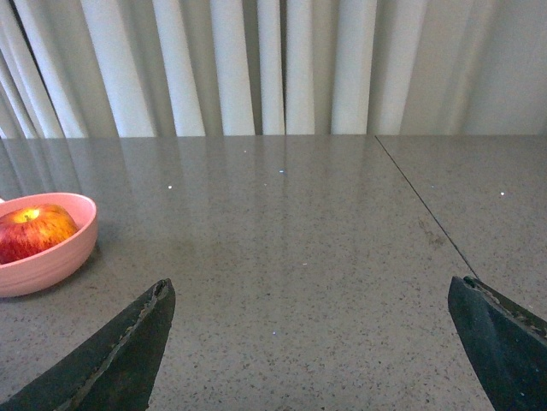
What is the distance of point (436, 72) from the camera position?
2.180 feet

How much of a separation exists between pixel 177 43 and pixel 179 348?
1.827ft

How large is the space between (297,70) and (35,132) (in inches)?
22.07

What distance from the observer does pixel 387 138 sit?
67.0 cm

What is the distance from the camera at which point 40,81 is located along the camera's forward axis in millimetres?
660

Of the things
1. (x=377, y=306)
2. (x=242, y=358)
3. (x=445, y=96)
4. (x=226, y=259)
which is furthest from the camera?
(x=445, y=96)

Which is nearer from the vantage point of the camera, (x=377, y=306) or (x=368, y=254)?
(x=377, y=306)

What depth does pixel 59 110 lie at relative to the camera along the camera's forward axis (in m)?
0.688

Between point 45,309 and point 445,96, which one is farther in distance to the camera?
point 445,96

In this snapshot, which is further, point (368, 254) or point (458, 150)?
point (458, 150)

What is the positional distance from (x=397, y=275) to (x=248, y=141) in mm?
418

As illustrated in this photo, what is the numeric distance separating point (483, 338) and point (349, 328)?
0.203m

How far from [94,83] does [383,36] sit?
574 mm

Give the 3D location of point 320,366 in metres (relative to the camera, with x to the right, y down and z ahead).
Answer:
(0.034, 0.115, 0.248)

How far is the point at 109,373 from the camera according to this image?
68 millimetres

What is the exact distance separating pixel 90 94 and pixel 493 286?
764mm

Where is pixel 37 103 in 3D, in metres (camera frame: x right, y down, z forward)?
(-0.473, -0.213, 0.674)

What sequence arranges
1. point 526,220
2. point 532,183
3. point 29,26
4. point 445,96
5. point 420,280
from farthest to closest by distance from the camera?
point 445,96 > point 29,26 > point 532,183 > point 526,220 > point 420,280

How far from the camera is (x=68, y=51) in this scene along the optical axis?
0.653 m

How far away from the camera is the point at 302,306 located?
11.73 inches

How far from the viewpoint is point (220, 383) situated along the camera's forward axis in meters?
0.239

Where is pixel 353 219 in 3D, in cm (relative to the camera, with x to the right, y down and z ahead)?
(9.8, 1.2, 42.1)

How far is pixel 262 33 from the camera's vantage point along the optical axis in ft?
1.998
